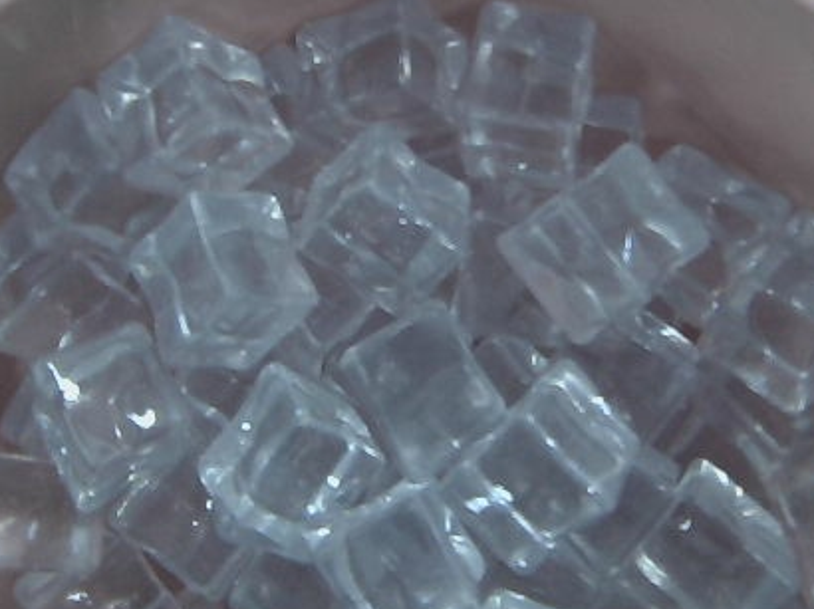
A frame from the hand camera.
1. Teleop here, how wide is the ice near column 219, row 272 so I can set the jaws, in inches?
1.0 inches
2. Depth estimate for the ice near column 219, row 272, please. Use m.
0.156 metres
